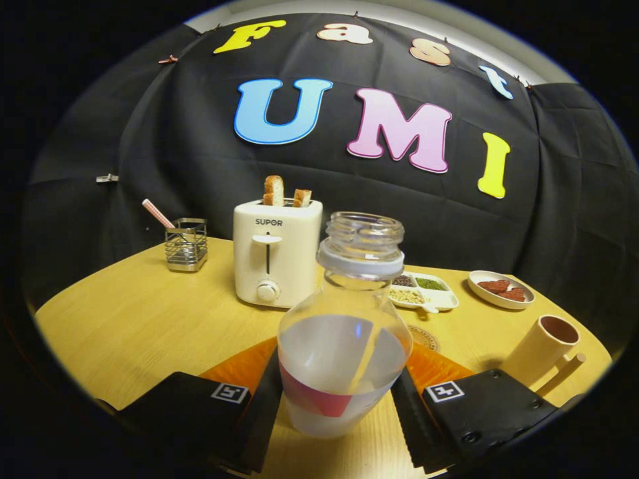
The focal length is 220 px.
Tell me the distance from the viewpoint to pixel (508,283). About 0.411 m
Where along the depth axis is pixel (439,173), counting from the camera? About 0.622 m
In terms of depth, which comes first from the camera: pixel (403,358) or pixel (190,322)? Pixel (403,358)
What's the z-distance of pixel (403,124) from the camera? About 0.581 m
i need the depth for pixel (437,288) About 0.395 m
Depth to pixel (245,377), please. About 0.081 m
